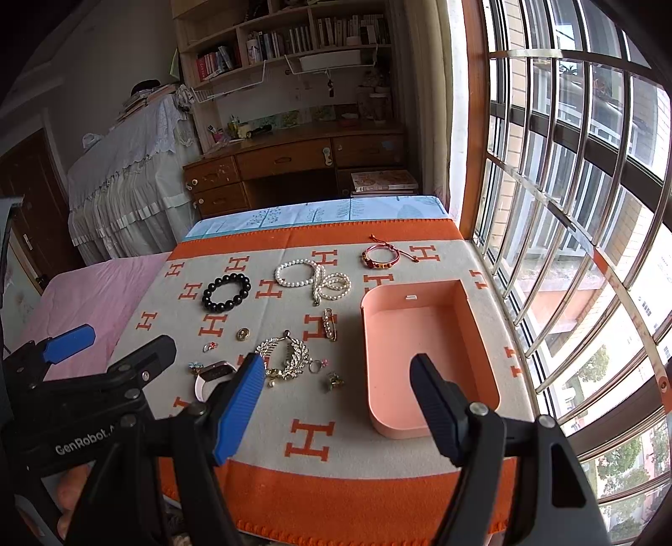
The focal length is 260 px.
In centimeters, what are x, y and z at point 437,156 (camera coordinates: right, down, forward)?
(30.1, -39.7, 65.1)

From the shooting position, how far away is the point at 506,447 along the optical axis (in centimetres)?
6.0

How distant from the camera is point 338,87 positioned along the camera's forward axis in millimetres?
1225

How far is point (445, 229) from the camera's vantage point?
1.548 feet

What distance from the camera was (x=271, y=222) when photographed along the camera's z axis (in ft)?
1.906

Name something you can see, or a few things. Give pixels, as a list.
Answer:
- barred window (567,210)

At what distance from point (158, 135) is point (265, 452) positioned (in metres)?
1.649

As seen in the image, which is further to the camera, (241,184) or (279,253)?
(241,184)

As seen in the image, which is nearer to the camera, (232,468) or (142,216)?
(232,468)

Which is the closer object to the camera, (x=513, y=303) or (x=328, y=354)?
(x=328, y=354)

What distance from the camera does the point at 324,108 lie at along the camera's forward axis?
1.347 meters

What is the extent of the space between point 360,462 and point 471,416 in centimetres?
19.4

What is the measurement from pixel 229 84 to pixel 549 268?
6.123ft

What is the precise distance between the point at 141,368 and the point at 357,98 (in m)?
1.680

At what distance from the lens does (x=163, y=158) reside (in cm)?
109.2

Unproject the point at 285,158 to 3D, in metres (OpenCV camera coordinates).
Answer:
(-0.250, -0.633, 1.109)

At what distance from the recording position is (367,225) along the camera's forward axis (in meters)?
0.510

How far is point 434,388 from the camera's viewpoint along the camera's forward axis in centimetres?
8.7
